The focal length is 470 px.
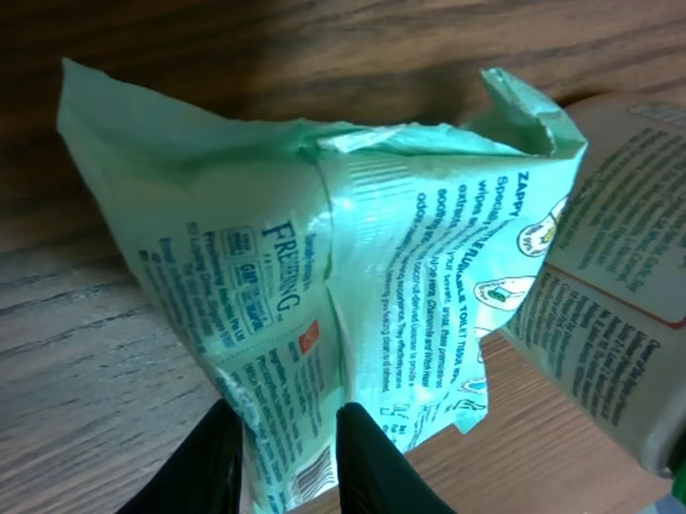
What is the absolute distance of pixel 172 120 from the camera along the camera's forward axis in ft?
0.228

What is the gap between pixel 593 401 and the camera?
3.80 inches

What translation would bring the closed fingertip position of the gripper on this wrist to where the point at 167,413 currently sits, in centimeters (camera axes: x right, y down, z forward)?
(-3.4, 0.5, 1.8)

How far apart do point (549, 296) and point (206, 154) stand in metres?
0.075

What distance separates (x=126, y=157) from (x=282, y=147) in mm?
24

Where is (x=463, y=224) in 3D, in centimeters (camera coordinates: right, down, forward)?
(2.1, -0.6, 8.5)

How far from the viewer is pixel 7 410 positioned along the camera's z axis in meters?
0.091

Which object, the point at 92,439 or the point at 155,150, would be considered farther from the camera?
the point at 92,439

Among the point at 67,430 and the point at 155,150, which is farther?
the point at 67,430

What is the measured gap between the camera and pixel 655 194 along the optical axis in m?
0.090

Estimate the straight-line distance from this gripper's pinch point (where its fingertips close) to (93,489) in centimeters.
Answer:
6.5

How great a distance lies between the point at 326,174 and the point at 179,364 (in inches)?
2.46

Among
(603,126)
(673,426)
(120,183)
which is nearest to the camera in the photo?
(120,183)

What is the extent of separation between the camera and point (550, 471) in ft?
0.853

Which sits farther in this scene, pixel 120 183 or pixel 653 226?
pixel 653 226

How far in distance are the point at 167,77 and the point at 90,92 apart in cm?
1.3

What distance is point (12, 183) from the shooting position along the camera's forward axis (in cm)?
7.0

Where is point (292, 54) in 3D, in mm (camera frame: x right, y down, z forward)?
(-9, -35, 80)

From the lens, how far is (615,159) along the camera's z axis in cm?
9.7

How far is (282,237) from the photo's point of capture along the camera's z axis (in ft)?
0.226

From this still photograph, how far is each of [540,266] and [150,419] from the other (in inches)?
3.82

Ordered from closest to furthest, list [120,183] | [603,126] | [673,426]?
1. [120,183]
2. [673,426]
3. [603,126]

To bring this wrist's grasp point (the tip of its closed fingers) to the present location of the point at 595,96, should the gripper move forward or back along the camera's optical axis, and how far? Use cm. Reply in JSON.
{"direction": "forward", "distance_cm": 2.2}

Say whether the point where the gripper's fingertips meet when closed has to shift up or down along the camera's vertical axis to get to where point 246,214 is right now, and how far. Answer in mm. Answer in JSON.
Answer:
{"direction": "up", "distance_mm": 41}

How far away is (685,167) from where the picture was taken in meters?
0.091

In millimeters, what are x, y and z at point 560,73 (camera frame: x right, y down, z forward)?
(49, -42, 111)
